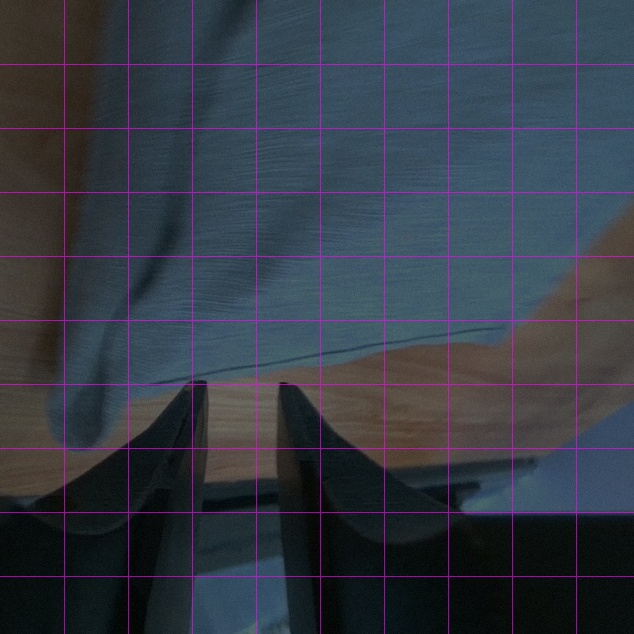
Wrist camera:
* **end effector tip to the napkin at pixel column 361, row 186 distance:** 8.2 centimetres
